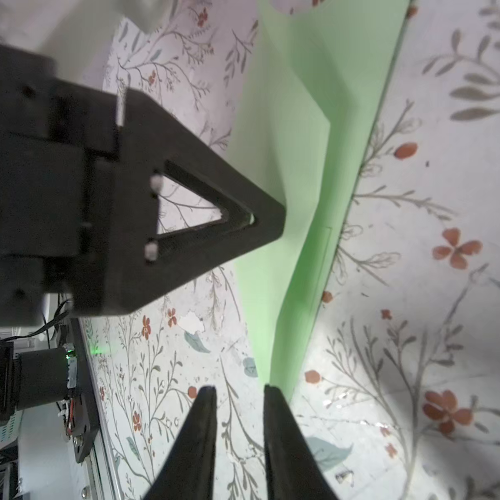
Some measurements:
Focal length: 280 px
If I'm looking through this camera, how far away is the paper at pixel (324, 51) (centimetres)?
=> About 13.8 centimeters.
I need to line up with the paper at pixel (324, 51). How far sideways (centimetres)?
=> 4.3 centimeters right.
quick one: wrist camera frame, up or down for the fingers to point at the paper at pixel (324, 51)
=> Up.
